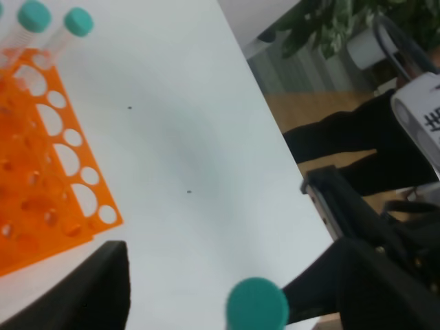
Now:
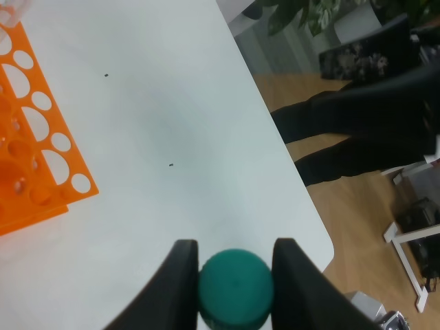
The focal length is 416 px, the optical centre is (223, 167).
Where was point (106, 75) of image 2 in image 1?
[129, 107]
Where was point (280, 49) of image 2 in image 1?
[293, 70]
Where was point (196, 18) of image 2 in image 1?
[213, 49]
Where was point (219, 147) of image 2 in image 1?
[235, 173]
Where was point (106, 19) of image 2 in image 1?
[129, 54]
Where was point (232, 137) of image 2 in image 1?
[247, 164]
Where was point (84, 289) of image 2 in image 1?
hidden
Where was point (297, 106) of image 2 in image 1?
[310, 128]
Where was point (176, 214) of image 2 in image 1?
[193, 241]
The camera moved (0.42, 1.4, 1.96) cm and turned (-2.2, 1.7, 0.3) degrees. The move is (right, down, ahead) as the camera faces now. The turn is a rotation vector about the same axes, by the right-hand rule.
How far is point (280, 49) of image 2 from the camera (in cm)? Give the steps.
In image 1: (293, 70)
Lens distortion: small
Corrected for the turn = (293, 70) rotated by (2.2, -1.7, -0.3) degrees = (280, 53)
Shift in y = 53 - 49 = 4 px, too small to triangulate
Depth by eye ~ 279.0 cm
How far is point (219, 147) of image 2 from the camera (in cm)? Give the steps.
In image 1: (235, 173)
Lens distortion: small
Corrected for the turn = (235, 173) rotated by (2.2, -1.7, -0.3) degrees = (223, 157)
Shift in y = 157 - 147 = 10 px
Pixels from centre = 157 - 167 = -10 px
Depth = (focal length * move down - pixels from centre * move ahead) / shift = (416 * 1.4 - (-10) * 1.96) / 10 = (582.4 - (-19.6)) / 10 = 602 / 10 = 60.2 cm
